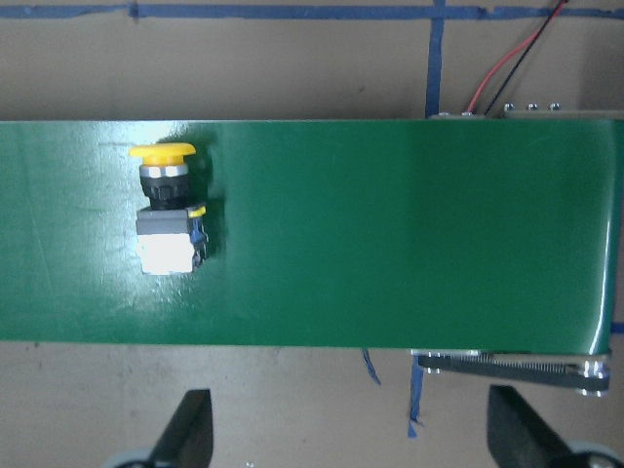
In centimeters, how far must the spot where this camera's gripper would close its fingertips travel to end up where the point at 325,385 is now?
23.8

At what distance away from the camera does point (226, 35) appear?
35.4 centimetres

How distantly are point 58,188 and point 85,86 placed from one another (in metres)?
0.11

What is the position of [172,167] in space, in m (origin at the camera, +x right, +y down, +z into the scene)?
(-0.087, -0.041, 0.278)

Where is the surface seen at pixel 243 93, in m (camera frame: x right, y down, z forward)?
(-0.056, -0.112, 0.359)

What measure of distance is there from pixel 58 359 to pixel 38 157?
0.19m

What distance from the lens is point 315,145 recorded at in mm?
292

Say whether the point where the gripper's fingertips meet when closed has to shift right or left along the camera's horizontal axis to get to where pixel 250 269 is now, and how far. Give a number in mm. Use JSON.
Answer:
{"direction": "left", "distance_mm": 55}

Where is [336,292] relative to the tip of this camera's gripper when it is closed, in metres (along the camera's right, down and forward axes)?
(0.004, -0.019, 0.144)

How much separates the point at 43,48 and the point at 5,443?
34.9 centimetres

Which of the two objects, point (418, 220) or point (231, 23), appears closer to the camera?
point (418, 220)

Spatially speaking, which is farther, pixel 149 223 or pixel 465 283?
pixel 465 283

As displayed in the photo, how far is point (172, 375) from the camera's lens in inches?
15.51

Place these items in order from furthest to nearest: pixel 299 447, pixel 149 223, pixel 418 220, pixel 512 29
pixel 299 447
pixel 512 29
pixel 418 220
pixel 149 223

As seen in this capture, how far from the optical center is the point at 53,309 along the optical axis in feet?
1.03

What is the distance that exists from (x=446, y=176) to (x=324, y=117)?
11.6 centimetres

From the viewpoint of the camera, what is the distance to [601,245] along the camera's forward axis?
290 millimetres

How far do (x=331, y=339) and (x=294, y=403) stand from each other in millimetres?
115

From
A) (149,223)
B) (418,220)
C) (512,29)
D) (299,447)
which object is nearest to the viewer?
(149,223)

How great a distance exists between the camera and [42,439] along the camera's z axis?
40.7 cm

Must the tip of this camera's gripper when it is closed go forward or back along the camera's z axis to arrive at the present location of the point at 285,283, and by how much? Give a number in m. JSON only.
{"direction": "forward", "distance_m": 0.145}

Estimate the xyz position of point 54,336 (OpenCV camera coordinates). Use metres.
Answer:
(-0.182, 0.072, 0.316)

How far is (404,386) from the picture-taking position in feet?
1.26

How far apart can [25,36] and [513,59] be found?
0.39 m

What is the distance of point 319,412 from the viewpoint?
39.1 centimetres

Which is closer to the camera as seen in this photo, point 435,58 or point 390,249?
point 390,249

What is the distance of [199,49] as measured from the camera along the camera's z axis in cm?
35.6
